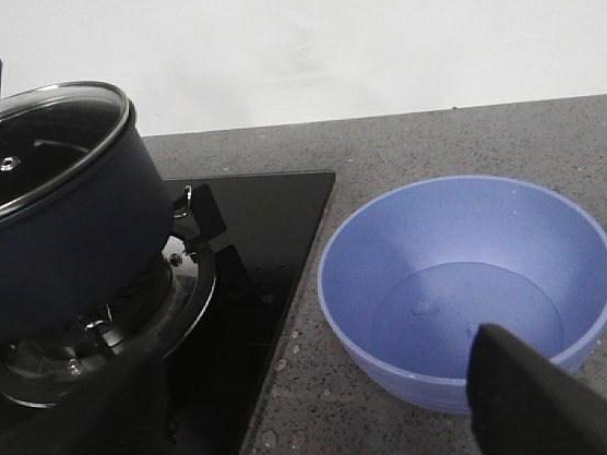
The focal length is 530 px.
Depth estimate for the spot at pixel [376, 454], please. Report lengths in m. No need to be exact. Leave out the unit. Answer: 0.29
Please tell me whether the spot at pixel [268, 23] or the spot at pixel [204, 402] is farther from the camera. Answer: spot at pixel [268, 23]
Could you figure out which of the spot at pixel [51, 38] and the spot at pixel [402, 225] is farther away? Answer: spot at pixel [51, 38]
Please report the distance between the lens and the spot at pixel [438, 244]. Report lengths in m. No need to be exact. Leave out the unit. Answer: 0.35
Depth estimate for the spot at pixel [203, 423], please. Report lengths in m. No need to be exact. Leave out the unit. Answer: 0.32
